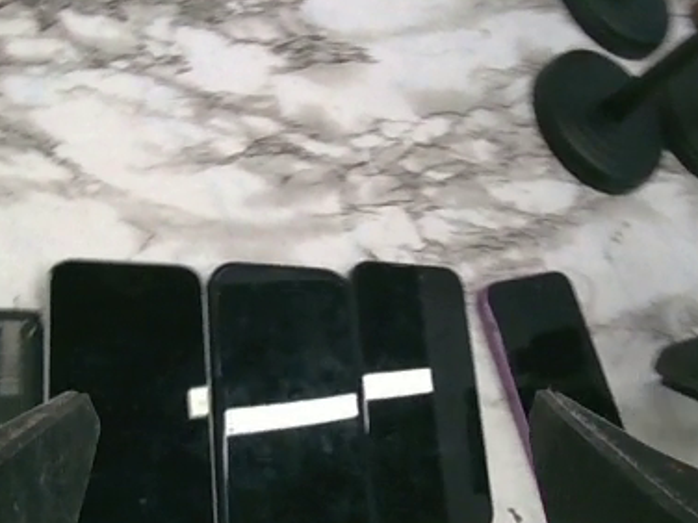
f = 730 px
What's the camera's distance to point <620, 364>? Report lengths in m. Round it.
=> 0.46 m
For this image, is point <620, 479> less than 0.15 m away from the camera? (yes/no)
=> yes
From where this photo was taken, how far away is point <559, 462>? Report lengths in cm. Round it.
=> 13 cm
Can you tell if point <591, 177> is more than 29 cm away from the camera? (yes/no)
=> yes
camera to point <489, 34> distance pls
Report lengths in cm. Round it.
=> 53 cm
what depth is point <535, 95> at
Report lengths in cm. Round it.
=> 51 cm
